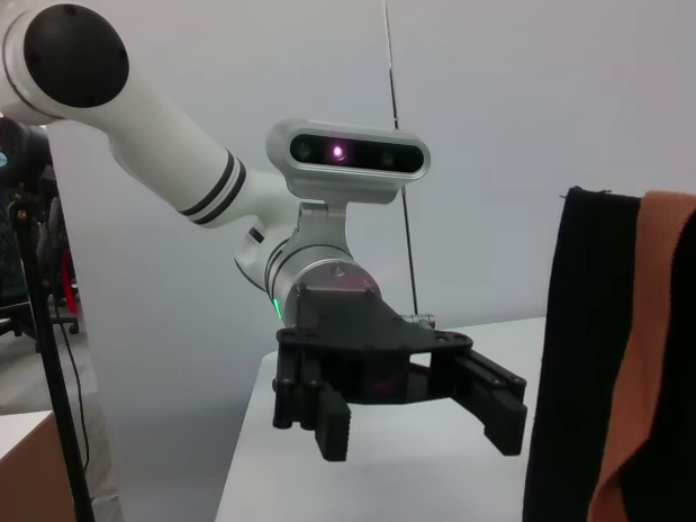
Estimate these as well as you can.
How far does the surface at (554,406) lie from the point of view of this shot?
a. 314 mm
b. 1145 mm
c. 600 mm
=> a
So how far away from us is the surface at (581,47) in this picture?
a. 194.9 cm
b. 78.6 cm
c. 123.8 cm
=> b
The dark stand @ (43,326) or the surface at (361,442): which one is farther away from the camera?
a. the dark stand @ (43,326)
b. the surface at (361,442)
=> a
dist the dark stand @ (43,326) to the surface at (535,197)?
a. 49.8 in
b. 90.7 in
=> a
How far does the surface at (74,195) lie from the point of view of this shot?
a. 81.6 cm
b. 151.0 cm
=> a
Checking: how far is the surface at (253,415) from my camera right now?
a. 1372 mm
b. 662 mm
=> b
